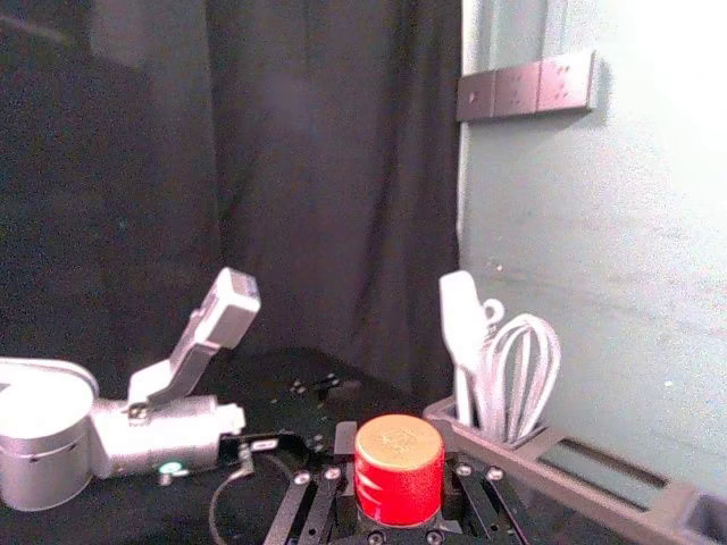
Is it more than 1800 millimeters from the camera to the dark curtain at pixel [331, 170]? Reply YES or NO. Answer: NO.
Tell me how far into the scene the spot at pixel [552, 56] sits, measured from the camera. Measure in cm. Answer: 78.4 centimeters.
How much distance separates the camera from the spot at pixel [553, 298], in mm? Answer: 835 millimeters.
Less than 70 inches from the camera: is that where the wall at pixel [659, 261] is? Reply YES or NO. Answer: YES.
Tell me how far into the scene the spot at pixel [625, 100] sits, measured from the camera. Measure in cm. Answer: 71.3 centimeters.
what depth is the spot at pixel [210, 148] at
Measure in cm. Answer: 72.8 centimeters.
